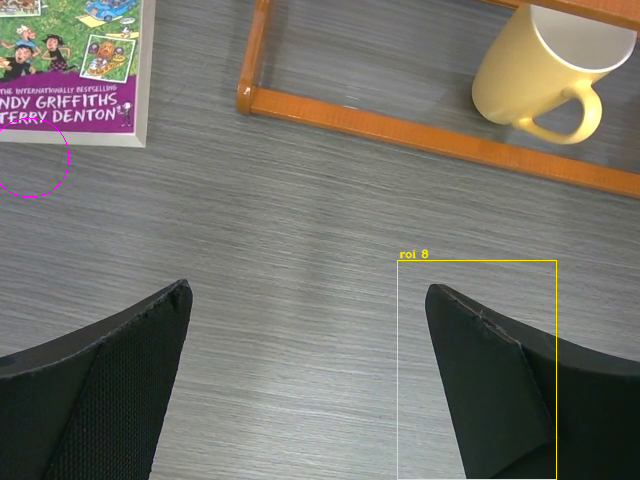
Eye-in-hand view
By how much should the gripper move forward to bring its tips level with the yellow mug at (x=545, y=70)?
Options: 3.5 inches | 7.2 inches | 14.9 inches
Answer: 7.2 inches
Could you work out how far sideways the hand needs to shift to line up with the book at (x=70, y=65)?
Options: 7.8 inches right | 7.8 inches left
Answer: 7.8 inches left
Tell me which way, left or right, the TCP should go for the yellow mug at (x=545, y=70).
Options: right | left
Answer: right
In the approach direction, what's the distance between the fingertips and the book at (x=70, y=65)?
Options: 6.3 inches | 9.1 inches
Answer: 9.1 inches
